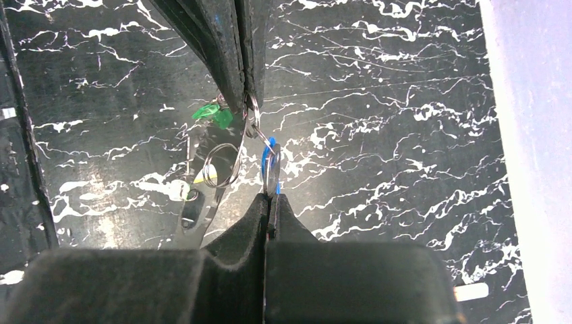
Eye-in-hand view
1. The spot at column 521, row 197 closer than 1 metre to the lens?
Yes.
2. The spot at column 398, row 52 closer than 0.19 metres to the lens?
No.
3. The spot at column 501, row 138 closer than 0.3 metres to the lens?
No.
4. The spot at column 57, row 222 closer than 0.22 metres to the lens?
No.
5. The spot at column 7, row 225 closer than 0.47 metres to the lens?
Yes.
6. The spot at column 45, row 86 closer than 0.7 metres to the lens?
Yes.
